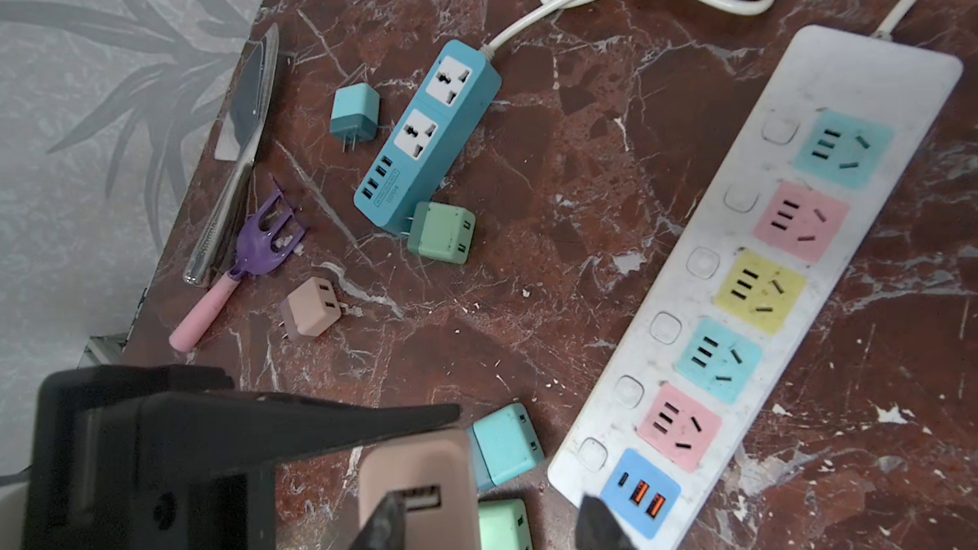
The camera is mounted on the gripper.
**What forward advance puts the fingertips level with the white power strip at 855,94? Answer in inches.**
7.5 in.

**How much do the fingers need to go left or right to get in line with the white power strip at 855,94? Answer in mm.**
Right: 207 mm.

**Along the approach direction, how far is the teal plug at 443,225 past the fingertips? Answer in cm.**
26.7 cm.

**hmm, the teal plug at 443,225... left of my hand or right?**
Left.

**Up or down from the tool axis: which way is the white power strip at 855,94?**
Up.

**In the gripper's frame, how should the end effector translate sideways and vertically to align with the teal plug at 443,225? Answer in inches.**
Left: 1.2 in, then down: 1.8 in.

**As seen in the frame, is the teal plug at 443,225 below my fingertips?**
No.

